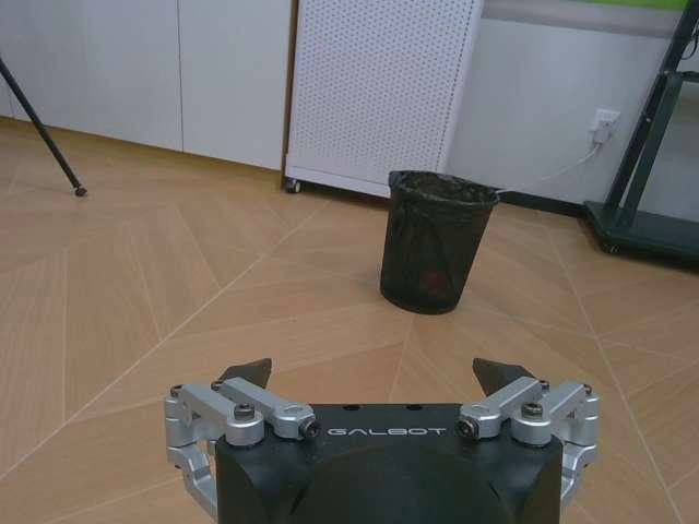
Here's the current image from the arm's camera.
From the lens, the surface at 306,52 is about 1.39 m away.
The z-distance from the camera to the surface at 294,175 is 1.57 m.
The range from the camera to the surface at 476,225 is 0.85 m.
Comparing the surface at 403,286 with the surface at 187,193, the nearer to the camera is the surface at 403,286.
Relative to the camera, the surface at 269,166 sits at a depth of 1.58 m.
